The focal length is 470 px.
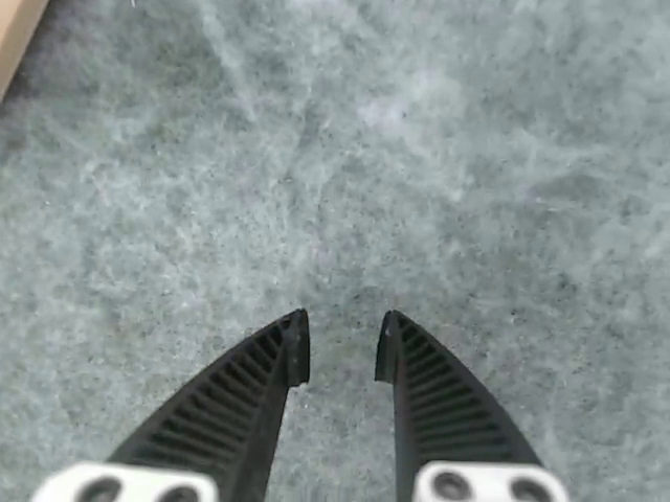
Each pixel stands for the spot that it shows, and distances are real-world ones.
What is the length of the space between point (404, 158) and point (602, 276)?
2.81 inches

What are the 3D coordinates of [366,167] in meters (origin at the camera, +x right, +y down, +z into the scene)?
(0.006, -0.024, 0.136)

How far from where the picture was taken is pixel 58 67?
0.127m

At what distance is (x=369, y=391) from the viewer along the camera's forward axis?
0.460 ft

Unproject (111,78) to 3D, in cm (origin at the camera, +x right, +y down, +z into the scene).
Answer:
(-6.3, -4.7, 12.8)

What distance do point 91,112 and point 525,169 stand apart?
4.86 inches

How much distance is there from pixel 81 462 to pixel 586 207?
0.543 ft

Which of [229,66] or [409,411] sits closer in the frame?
[409,411]

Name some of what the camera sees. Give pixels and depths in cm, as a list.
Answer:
- tray [13,31]: 11.7 cm

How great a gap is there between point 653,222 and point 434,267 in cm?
7.0

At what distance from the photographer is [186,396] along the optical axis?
0.092 meters

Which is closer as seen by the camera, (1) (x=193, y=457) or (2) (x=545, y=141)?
(1) (x=193, y=457)

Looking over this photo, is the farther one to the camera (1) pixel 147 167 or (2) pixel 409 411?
(1) pixel 147 167

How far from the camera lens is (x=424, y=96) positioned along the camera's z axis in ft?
0.448

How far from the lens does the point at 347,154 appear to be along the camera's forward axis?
0.445ft

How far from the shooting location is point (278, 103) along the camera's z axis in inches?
5.23

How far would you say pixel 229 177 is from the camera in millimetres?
133

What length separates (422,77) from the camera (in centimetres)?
13.6
